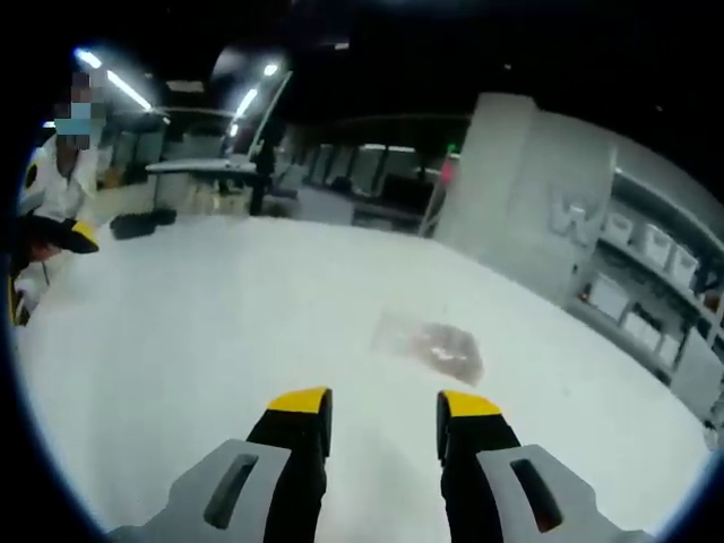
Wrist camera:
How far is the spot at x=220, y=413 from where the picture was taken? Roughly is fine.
Looks like 11 cm.

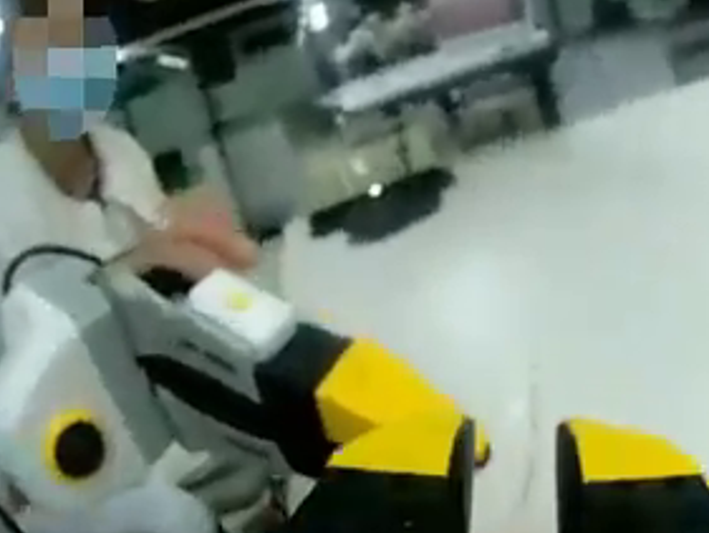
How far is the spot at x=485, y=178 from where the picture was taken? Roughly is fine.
Looks like 57 cm.

